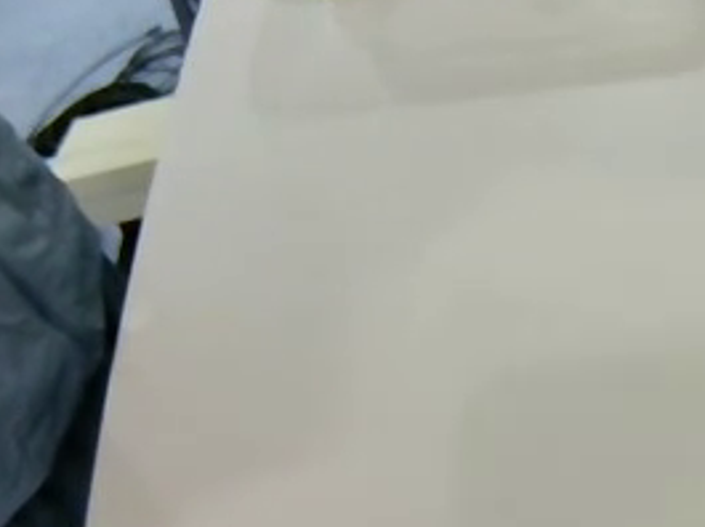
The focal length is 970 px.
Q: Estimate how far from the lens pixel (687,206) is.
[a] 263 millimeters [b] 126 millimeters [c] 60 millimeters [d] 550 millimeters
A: d
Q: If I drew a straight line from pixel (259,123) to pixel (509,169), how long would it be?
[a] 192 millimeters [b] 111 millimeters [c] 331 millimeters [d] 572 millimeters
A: a
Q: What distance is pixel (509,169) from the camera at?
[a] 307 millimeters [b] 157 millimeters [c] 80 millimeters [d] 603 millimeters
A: d
